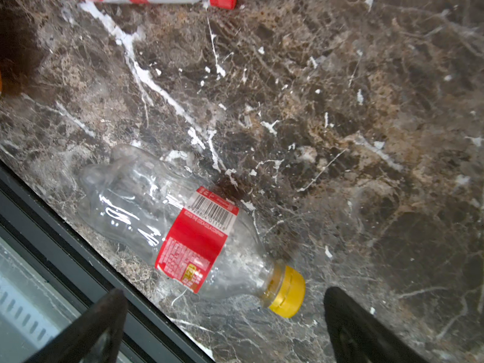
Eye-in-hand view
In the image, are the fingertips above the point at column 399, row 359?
yep
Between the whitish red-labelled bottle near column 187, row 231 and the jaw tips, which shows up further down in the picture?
the jaw tips
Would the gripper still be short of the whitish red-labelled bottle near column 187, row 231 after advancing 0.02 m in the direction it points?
yep
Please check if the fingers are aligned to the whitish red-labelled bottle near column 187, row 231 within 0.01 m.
nope
